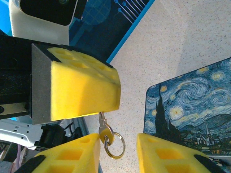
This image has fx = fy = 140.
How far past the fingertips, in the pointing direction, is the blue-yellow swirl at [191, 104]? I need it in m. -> 0.105
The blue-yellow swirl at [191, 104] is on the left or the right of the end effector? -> right
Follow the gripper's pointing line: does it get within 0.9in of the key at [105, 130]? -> yes
